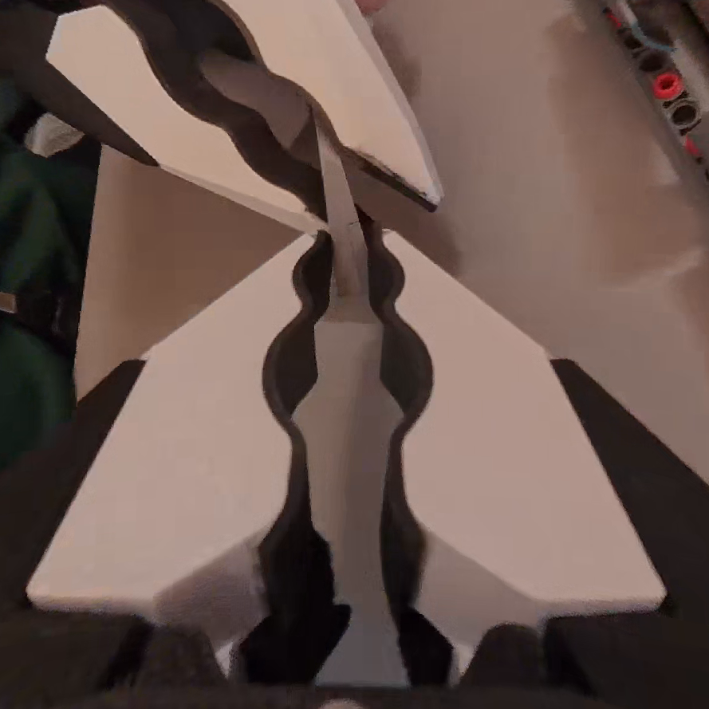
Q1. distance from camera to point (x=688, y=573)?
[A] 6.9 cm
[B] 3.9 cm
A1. A

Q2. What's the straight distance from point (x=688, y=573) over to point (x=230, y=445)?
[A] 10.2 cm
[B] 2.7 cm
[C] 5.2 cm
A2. C

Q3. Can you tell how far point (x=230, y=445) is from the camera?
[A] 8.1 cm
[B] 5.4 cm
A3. A

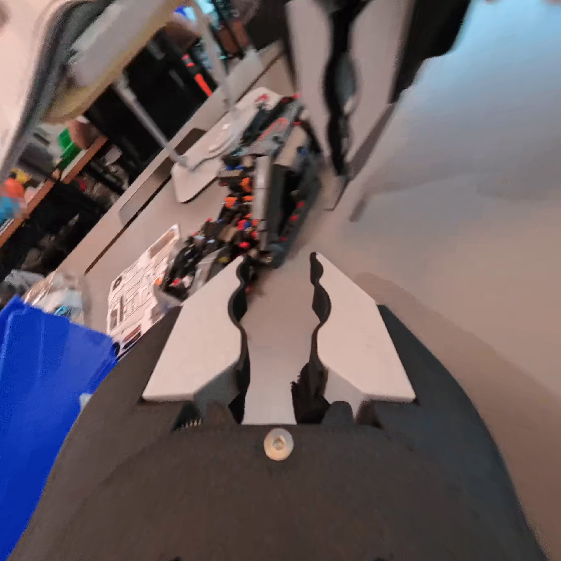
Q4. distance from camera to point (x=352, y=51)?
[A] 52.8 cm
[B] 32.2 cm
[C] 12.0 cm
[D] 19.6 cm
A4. C

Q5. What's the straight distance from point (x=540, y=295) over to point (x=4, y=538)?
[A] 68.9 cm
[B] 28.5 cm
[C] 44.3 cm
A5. B

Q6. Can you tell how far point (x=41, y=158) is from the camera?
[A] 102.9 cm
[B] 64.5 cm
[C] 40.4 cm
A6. A

